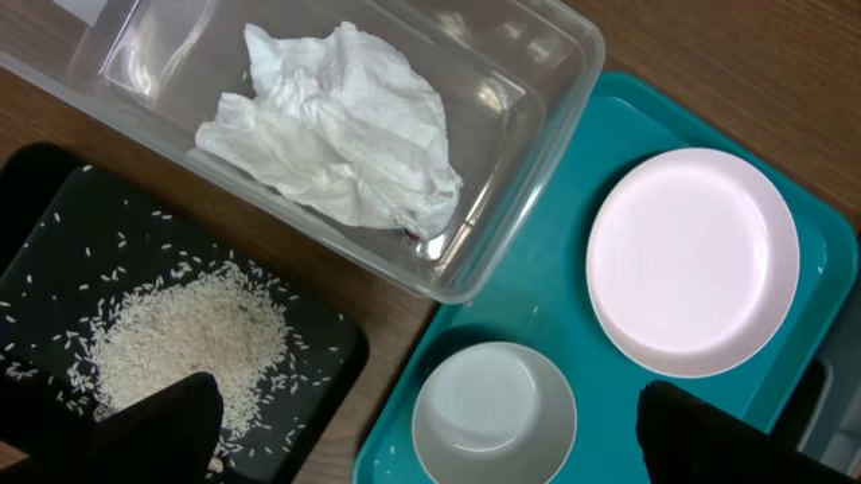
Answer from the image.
**Side of the plate at (692,253) with respect to the end effector: left or right?**
For the plate at (692,253), it's right.

**Are my finger tips less than 60 cm off from the bowl at (494,414)?**
Yes.

**From where this photo was taken, how far away is the plate at (692,253)? I need it in cm.**
Estimated at 37.3 cm.

